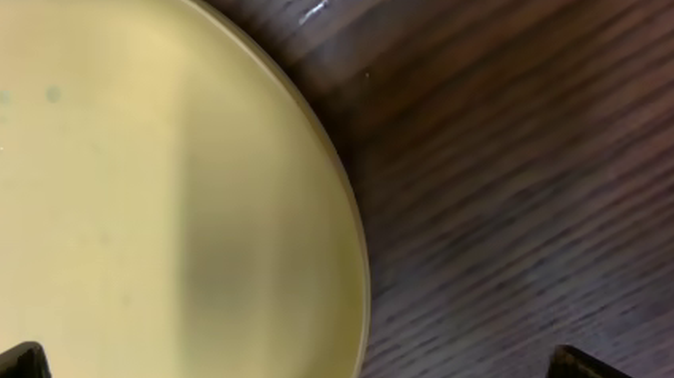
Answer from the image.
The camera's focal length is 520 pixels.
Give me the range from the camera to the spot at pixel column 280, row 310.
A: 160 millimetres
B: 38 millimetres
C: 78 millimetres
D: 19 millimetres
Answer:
A
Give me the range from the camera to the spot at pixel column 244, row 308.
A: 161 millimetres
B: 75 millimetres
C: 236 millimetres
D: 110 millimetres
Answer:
A
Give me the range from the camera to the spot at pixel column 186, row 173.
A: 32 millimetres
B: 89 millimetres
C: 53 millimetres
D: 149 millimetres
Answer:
D
